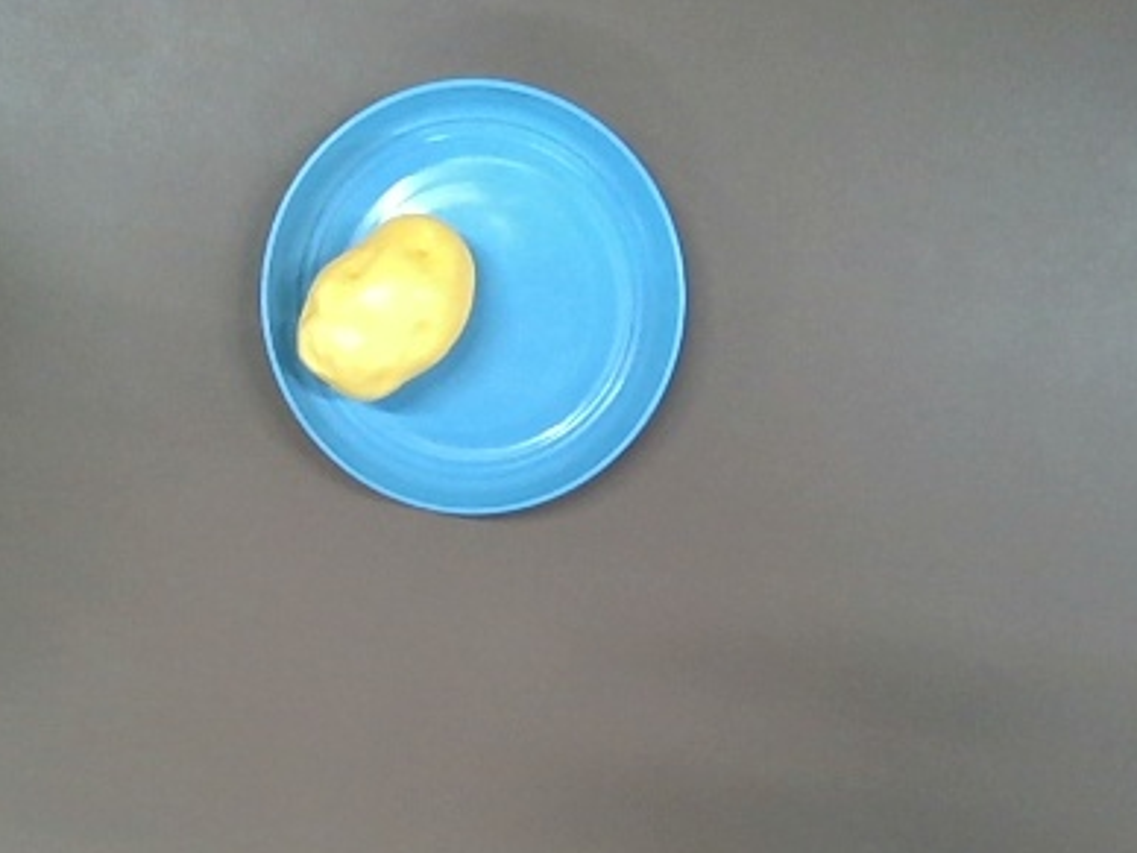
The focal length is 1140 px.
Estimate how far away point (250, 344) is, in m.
0.560
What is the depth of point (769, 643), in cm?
58.7
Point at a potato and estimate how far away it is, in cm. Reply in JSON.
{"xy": [388, 306], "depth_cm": 50.2}
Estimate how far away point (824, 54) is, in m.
0.521
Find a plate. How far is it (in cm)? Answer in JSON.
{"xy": [552, 417], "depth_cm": 55.6}
